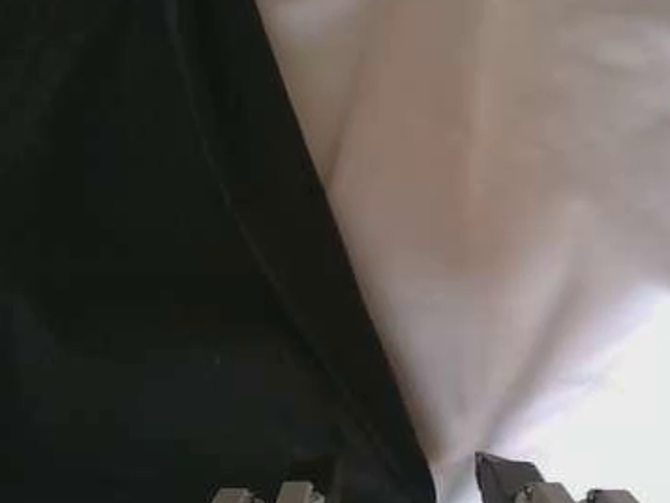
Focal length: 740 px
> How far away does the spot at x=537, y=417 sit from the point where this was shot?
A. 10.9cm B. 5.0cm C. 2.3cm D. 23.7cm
D
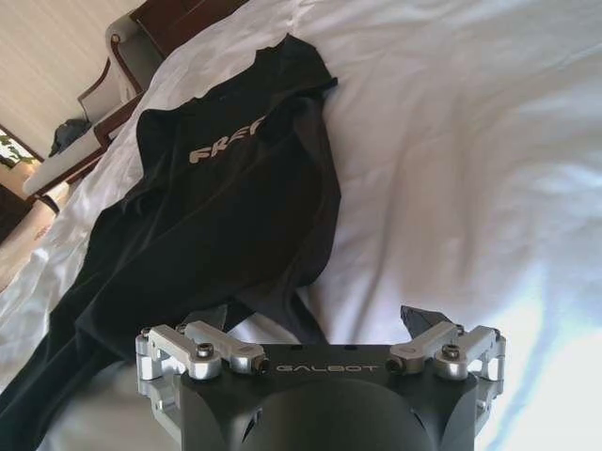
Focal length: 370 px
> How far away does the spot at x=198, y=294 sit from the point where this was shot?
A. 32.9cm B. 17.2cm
A
